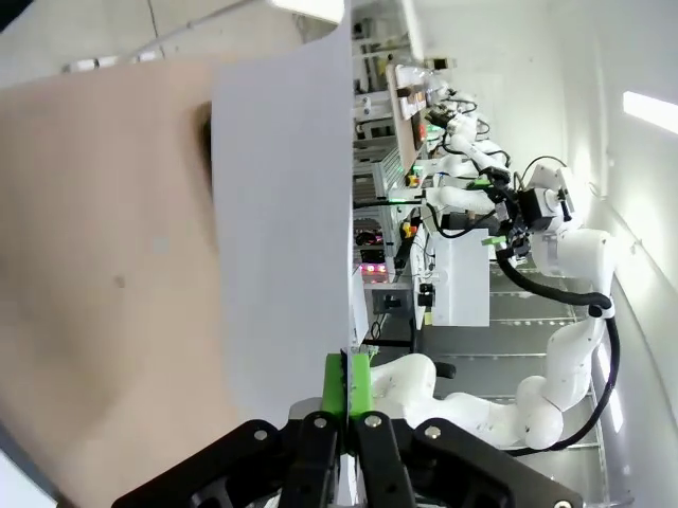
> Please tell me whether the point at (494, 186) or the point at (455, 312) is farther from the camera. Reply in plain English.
The point at (455, 312) is the farther one.
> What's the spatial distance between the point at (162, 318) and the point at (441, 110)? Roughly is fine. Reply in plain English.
Best guess: 219 cm.
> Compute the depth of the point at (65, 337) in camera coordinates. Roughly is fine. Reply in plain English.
Somewhere near 31 cm.
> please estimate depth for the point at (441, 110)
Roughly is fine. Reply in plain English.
The depth is 219 cm.
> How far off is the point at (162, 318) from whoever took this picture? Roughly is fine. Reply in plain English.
Roughly 44 cm from the viewpoint.
